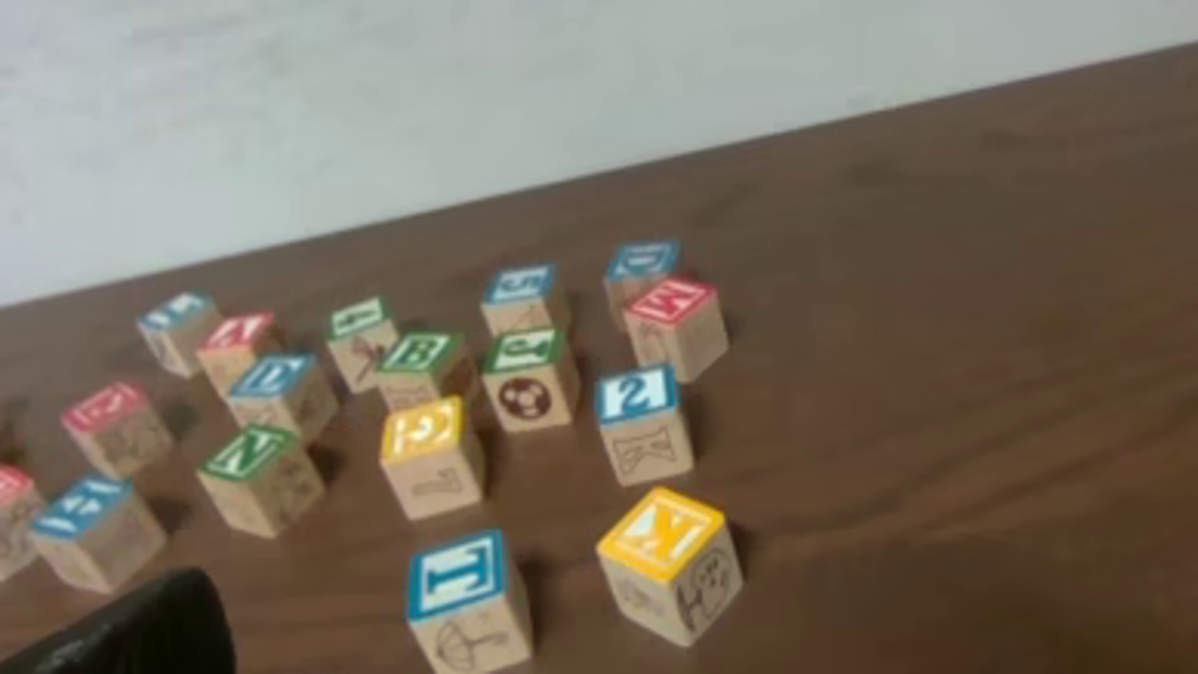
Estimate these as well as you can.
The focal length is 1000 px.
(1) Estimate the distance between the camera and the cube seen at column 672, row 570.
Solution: 288 mm
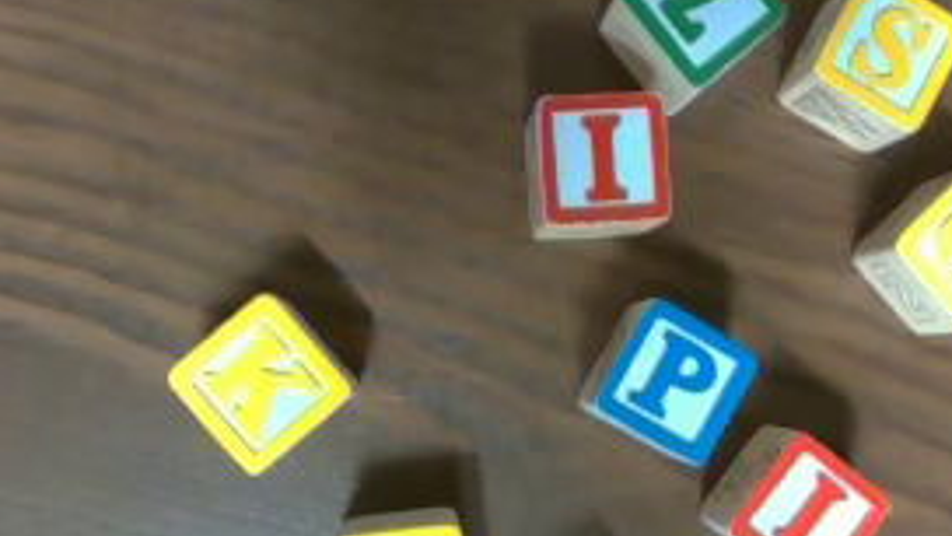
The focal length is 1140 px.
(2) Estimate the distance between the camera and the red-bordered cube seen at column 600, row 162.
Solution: 261 mm
